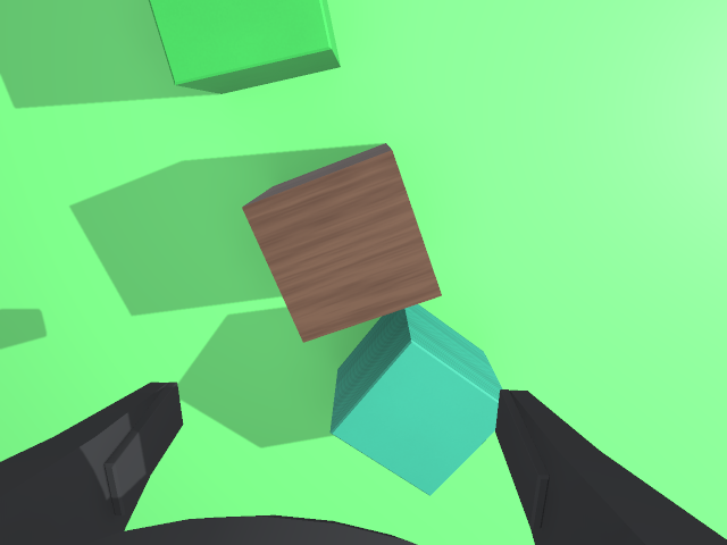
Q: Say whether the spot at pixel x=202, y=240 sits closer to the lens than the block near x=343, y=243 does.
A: no
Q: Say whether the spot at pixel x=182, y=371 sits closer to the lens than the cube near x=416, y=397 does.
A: no
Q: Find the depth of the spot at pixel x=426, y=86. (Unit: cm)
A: 20.6 centimetres
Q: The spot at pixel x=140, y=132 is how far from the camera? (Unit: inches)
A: 8.4 inches
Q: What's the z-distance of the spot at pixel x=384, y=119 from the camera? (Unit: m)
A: 0.211 metres
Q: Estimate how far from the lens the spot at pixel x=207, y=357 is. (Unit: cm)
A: 24.9 centimetres
